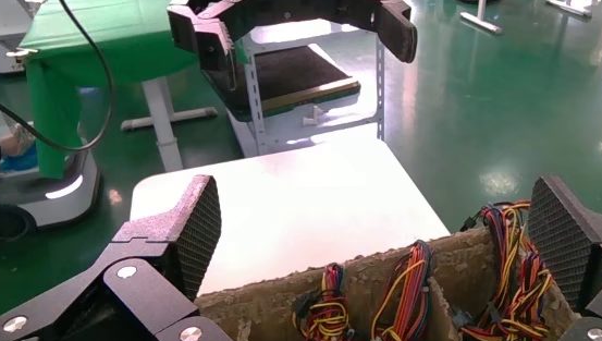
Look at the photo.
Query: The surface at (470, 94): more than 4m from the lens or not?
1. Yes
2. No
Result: 2
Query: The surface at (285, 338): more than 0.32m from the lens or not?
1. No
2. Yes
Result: 2
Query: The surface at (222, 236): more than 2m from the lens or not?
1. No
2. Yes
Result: 1
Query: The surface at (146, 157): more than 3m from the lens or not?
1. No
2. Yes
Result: 1
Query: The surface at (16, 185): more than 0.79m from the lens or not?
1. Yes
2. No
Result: 1
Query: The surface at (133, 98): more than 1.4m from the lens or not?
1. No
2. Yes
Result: 2
